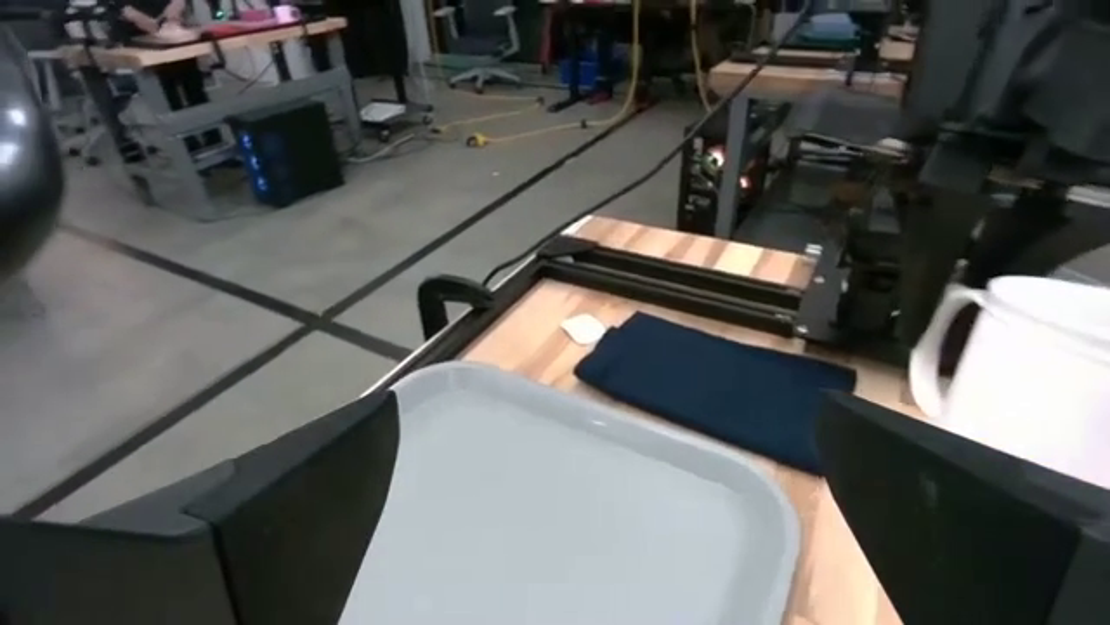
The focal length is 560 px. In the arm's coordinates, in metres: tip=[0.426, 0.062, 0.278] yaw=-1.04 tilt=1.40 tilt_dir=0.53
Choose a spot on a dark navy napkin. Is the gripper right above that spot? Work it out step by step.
Dark navy napkin: at (720, 382)
Where the gripper would land: below the picture
Error right in the picture ≈ 0.136 m
Error up in the picture ≈ 0.332 m
Picture right, in the arm's axes = (cos(yaw), sin(yaw)) = (cos(-1.04), sin(-1.04)) = (0.506, -0.862)
Picture up, in the arm's axes = (-sin(yaw), cos(yaw)) = (0.862, 0.506)
Move = error right × picture right + error up × picture up = 0.136 × (0.506, -0.862) + 0.332 × (0.862, 0.506) = (0.355, 0.051) m
Goal = tip + move = (0.426, 0.062) + (0.355, 0.051) = (0.781, 0.113) m
Distance to move = √(0.355² + 0.051²) = 0.359 m
Lined up (within 0.02 m)? 0.359 ≥ 0.02, so no
